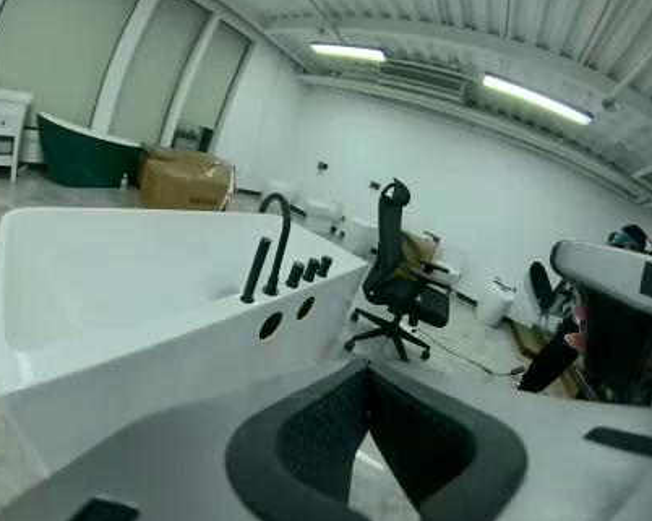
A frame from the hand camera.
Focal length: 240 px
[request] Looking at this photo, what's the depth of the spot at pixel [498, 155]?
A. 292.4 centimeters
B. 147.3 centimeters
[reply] A
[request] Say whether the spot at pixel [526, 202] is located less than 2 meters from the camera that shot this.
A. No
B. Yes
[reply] A
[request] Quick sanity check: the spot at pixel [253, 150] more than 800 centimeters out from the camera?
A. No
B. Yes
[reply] A
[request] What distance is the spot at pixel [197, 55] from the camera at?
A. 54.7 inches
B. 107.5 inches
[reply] B
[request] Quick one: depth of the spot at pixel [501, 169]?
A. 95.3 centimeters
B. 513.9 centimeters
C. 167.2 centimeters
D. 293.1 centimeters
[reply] D
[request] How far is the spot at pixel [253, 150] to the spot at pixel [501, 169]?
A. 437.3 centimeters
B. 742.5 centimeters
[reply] A
